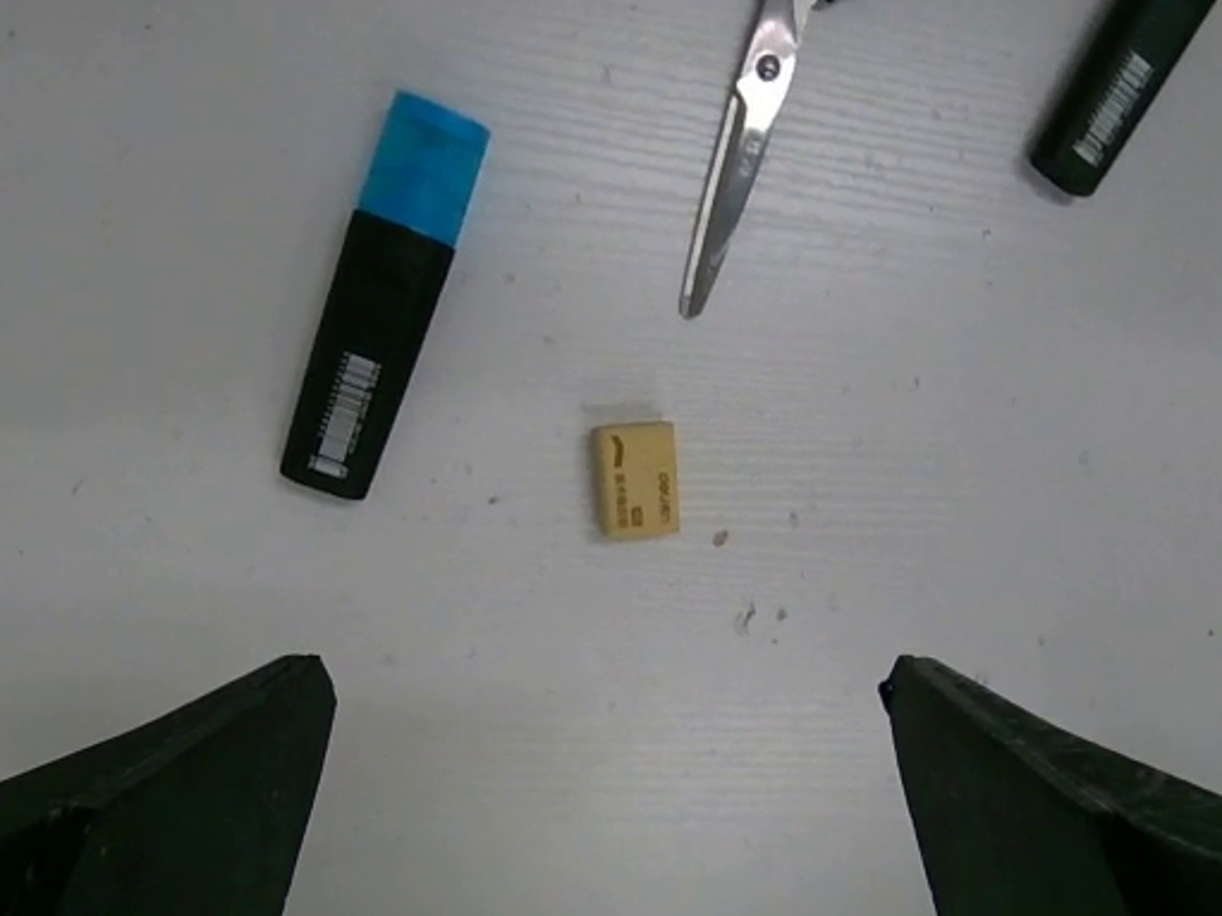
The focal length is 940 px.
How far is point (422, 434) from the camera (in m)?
0.264
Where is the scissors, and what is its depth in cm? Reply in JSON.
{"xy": [764, 82], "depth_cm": 26.3}
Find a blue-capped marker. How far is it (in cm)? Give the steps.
Position in the image: (407, 223)
Opposite edges: (318, 489), (445, 108)
Size in pixels = √((445 − 318)² + (489 − 108)²) = 402 px
Real size ≈ 10.3 cm
Distance = focal length × real size ÷ size in pixels = 940 × 10.3 ÷ 402 = 24.1 cm
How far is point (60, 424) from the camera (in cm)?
24.4
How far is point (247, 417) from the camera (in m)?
0.253
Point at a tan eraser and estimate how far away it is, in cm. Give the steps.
Position in the image: (634, 453)
Opposite edges: (632, 423), (642, 535)
Size in pixels = √((642 − 632)² + (535 − 423)²) = 112 px
Real size ≈ 3.2 cm
Distance = focal length × real size ÷ size in pixels = 940 × 3.2 ÷ 112 = 26.9 cm
